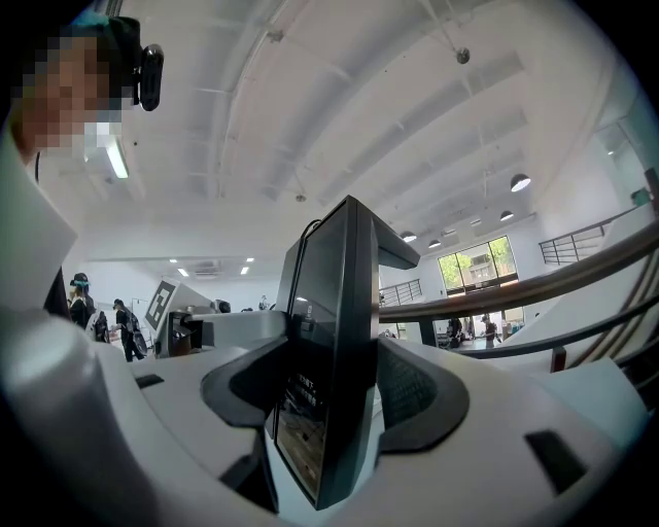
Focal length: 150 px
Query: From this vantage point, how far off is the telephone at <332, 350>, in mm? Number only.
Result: 80
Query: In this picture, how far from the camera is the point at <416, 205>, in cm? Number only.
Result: 461.3
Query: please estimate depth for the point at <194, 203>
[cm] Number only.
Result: 271.3
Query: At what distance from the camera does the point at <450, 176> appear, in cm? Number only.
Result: 332.9
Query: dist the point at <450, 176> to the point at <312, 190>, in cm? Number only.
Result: 376.9
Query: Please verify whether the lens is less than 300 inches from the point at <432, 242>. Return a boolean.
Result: True
